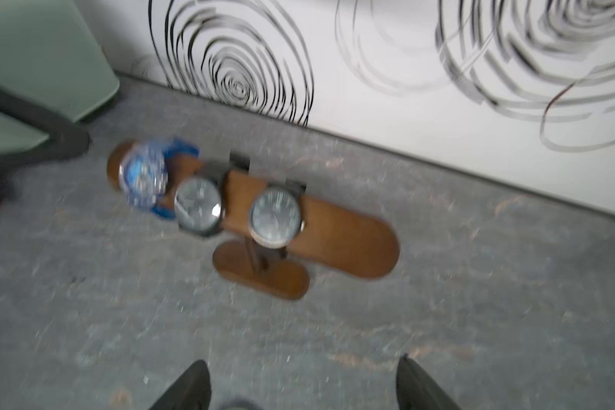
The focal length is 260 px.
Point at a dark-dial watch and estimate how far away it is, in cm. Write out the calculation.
Location: (199, 193)
Opposite edges: (196, 234), (204, 165)
Apparent span = √((204 - 196)² + (234 - 165)²) = 69 px
Real span ≈ 5.1 cm
Distance = focal length · real span / apparent span = 260 · 5.1 / 69 = 19.2 cm
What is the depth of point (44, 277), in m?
0.316
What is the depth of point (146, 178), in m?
0.196
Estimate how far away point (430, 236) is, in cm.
37.7
